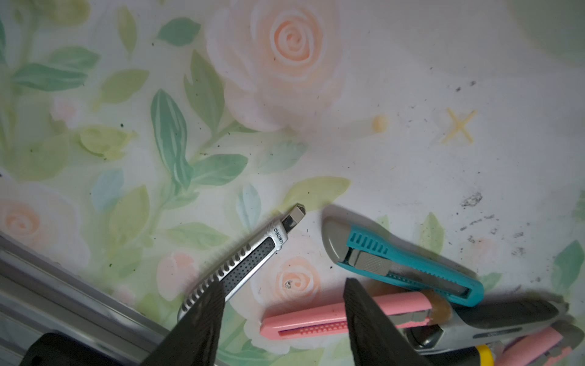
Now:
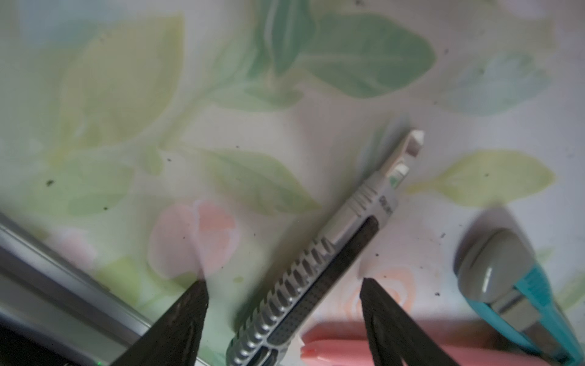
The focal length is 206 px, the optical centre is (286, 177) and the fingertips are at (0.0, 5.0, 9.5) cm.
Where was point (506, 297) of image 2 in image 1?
[352, 255]
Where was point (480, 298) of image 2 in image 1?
[337, 259]
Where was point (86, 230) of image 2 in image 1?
[128, 283]
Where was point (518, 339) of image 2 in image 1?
[393, 281]
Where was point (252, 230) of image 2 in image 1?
[202, 260]
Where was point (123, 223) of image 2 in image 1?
[143, 275]
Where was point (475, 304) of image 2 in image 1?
[339, 264]
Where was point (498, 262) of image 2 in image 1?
[331, 236]
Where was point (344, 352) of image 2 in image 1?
[283, 320]
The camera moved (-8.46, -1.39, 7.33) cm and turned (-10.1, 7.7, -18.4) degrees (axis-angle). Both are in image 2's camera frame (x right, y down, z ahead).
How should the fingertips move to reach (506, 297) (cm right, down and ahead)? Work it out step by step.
Same point in image 1: (352, 255)
Lens distortion: small
Without the rotation = (352, 255) rotated by (10.1, -7.7, 18.4) degrees = (300, 226)
Disparity in x = 300 - 506 = -206 px
Pixels from centre = 300 - 286 = 14 px
Depth = (focal length * move right - pixels from centre * move ahead) / disparity = (206 * (-8.46) - 14 * 7.33) / (-206) = (-1742.76 - 102.62) / (-206) = -1845.38 / (-206) = 9.0 cm
Right of the camera: about 9.7 cm
Down from the camera: about 4.9 cm
Offset = (right, down, depth) - fingertips = (9.7, 4.9, 9.0) - (0.0, 5.0, 9.5) = (9.7, -0.1, -0.5) cm
Between the fingers? no
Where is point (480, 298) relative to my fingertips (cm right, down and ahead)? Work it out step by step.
Same point in image 1: (337, 259)
Lens distortion: small
Without the rotation = (337, 259) rotated by (10.1, -7.7, 18.4) degrees = (286, 226)
Disparity in x = 286 - 480 = -194 px
Pixels from centre = 286 - 286 = 0 px
Depth = (focal length * move right - pixels from centre * move ahead) / disparity = (206 * (-8.46) - 0 * 7.33) / (-194) = (-1742.76 - 0) / (-194) = -1742.76 / (-194) = 9.0 cm
Right of the camera: about 8.5 cm
Down from the camera: about 5.0 cm
Offset = (right, down, depth) - fingertips = (8.5, 5.0, 9.0) - (0.0, 5.0, 9.5) = (8.5, 0.0, -0.5) cm
Between the fingers? no
